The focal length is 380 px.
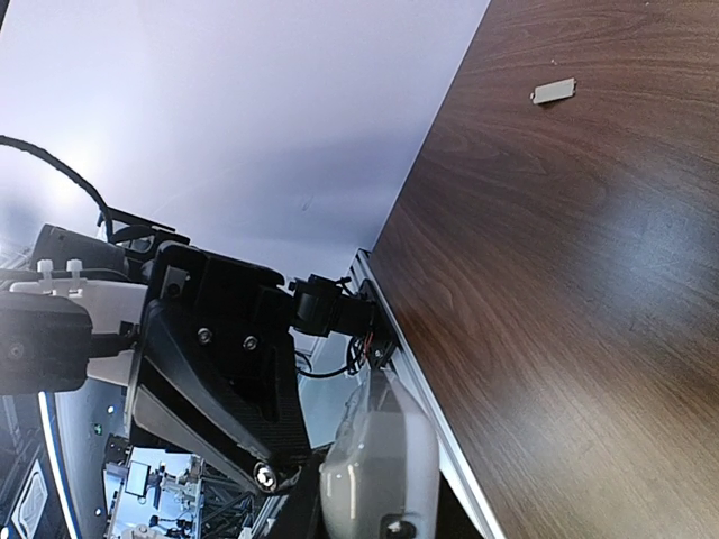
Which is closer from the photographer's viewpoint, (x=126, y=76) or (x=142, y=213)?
(x=126, y=76)

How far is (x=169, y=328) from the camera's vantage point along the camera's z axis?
12.9 centimetres

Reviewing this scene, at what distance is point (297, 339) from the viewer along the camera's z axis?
2.826ft

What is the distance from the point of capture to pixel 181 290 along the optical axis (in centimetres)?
15.6

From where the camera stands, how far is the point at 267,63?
0.608 m

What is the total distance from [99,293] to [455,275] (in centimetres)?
38.7

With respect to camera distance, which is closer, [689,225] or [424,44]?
[689,225]

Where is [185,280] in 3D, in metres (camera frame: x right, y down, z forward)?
(-0.079, 0.006, 0.156)

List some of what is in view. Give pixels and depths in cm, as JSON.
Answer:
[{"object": "remote", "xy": [554, 92], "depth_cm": 35.8}]

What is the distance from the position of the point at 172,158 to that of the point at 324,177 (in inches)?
11.77

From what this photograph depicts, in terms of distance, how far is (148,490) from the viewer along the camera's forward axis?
258.8 cm

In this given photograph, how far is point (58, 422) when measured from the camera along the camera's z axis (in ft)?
10.319

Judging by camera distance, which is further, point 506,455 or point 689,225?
point 506,455

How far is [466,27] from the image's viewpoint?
638 mm

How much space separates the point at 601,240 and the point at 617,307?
0.059 m

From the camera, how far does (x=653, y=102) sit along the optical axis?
0.237 meters

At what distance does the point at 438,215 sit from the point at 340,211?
269 mm

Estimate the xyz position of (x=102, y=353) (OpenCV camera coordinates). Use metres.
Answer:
(-0.115, 0.038, 0.137)
